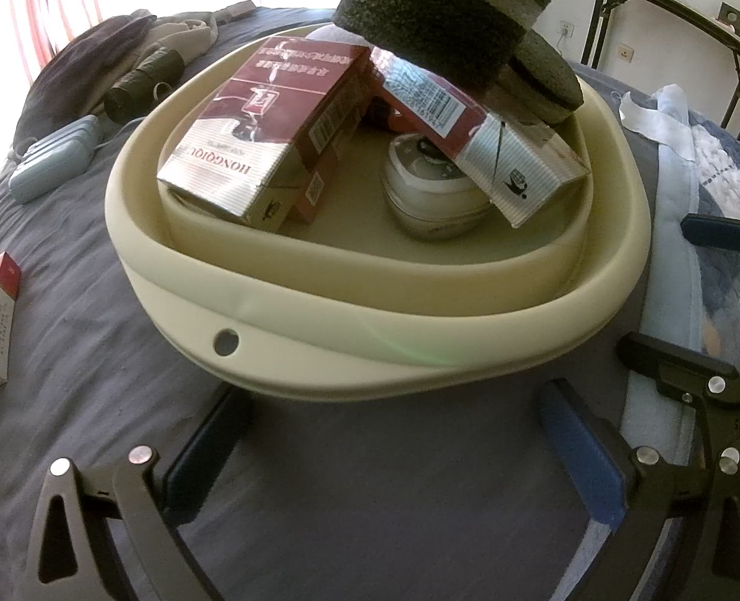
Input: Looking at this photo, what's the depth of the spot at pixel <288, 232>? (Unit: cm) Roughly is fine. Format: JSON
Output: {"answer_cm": 12}
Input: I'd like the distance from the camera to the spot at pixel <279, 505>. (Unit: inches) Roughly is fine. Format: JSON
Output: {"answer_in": 4}
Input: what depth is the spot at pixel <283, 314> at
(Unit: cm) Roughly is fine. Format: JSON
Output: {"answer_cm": 7}
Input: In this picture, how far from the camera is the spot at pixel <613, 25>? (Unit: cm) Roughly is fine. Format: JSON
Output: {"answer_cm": 85}
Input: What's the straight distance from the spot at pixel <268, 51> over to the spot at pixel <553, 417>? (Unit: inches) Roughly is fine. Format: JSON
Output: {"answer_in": 7}
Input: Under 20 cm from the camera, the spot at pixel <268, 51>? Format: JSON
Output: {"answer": true}
